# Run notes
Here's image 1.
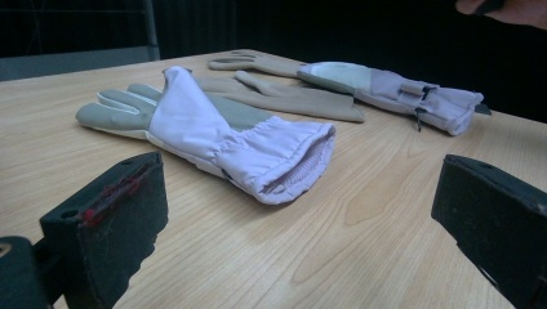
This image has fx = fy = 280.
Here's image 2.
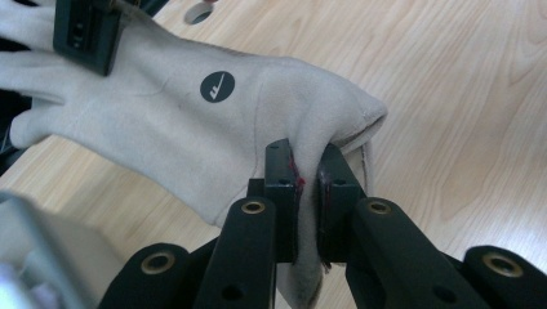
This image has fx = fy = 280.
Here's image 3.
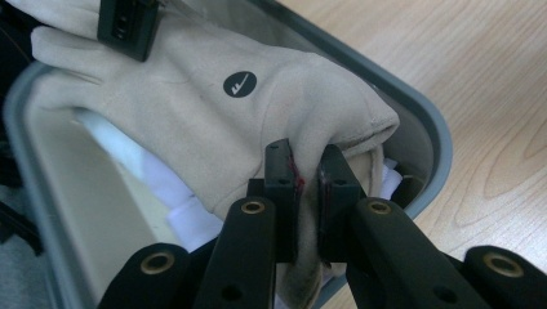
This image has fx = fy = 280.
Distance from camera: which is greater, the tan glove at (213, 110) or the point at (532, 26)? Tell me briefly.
The point at (532, 26).
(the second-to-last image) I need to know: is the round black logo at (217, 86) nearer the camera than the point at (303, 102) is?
no
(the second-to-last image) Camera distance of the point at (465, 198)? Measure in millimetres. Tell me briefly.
Close to 194 mm.
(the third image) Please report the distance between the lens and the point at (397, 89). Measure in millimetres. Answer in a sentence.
It's roughly 131 mm from the lens.
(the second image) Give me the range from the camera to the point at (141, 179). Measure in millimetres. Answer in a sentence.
It's about 298 mm away.
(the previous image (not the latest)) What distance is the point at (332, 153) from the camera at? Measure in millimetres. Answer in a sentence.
Its depth is about 96 mm.
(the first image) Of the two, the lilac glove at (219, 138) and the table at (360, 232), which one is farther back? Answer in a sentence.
The more distant is the lilac glove.
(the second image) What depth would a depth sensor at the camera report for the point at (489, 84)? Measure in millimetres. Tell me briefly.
226 mm or so.
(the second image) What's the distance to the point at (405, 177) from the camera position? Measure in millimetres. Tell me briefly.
214 mm, roughly.
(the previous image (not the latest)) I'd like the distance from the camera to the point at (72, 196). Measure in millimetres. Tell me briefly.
Estimated at 318 mm.
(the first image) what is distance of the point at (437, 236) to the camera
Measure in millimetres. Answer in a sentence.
The point at (437, 236) sits about 180 mm away.
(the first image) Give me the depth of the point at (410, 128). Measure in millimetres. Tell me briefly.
About 332 mm from the camera.
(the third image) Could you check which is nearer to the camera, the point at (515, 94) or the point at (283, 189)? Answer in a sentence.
The closer one is the point at (283, 189).
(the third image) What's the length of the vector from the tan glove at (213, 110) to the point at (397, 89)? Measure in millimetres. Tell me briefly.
87 mm
